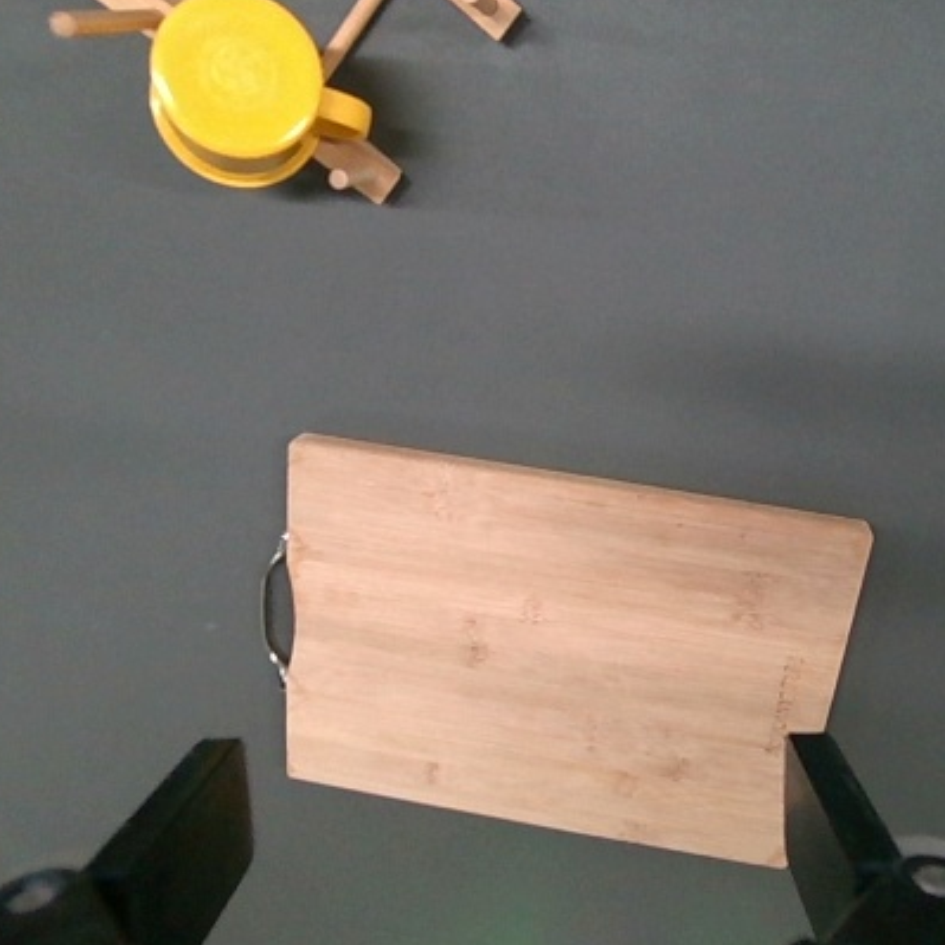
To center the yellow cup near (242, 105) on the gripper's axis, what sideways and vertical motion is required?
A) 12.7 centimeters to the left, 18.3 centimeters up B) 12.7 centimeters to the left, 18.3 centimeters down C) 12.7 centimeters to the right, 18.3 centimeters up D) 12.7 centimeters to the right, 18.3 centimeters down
A)
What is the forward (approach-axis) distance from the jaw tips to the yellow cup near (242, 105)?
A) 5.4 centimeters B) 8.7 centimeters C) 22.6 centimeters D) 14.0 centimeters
C)
